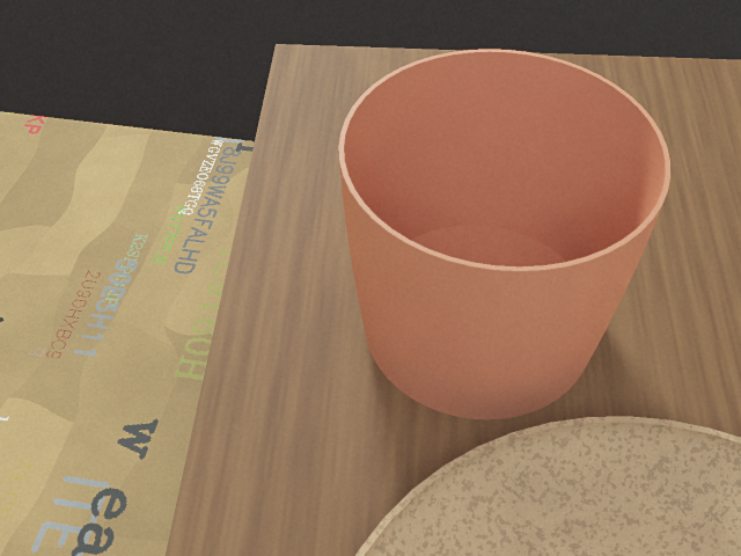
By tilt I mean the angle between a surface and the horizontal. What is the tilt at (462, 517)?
17 deg
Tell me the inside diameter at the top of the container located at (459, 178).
3.6 inches
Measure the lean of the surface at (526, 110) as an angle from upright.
4 deg
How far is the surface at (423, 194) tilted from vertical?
6 deg
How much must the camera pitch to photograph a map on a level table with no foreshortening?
41 deg
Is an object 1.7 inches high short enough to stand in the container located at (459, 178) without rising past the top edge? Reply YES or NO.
YES
